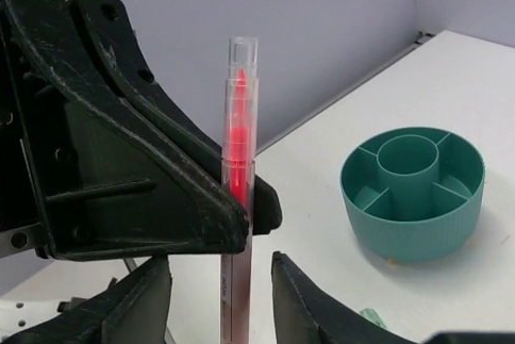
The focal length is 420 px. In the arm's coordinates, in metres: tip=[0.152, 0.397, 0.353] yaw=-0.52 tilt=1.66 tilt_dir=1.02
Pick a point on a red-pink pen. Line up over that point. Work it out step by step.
Red-pink pen: pixel (239, 144)
Where the gripper would land: (219, 263)
Offset right in the image: about 0.022 m
Offset up in the image: about 0.012 m
Image right, in the arm's axes = (cos(yaw), sin(yaw)) = (cos(-0.52), sin(-0.52)) = (0.868, -0.497)
Image up, in the arm's axes = (-sin(yaw), cos(yaw)) = (0.497, 0.868)
Move = offset right * image right + offset up * image up = 0.022 * (0.868, -0.497) + 0.012 * (0.497, 0.868) = (0.025, -0.001) m
Goal = tip + move = (0.152, 0.397) + (0.025, -0.001) = (0.177, 0.396) m
Distance to move = sqrt(0.025^2 + (-0.001)^2) = 0.025 m
Lined up before moving (within 0.02 m)? 0.025 >= 0.02, so no
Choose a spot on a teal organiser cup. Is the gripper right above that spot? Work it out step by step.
Teal organiser cup: pixel (412, 181)
Where the gripper would land: (219, 263)
Offset right in the image: about 0.115 m
Offset up in the image: about 0.235 m
Image right, in the arm's axes = (cos(yaw), sin(yaw)) = (cos(-0.52), sin(-0.52)) = (0.868, -0.497)
Image up, in the arm's axes = (-sin(yaw), cos(yaw)) = (0.497, 0.868)
Move = offset right * image right + offset up * image up = 0.115 * (0.868, -0.497) + 0.235 * (0.497, 0.868) = (0.217, 0.147) m
Goal = tip + move = (0.152, 0.397) + (0.217, 0.147) = (0.369, 0.544) m
Distance to move = sqrt(0.217^2 + 0.147^2) = 0.262 m
Lined up (within 0.02 m)? 0.262 >= 0.02, so no
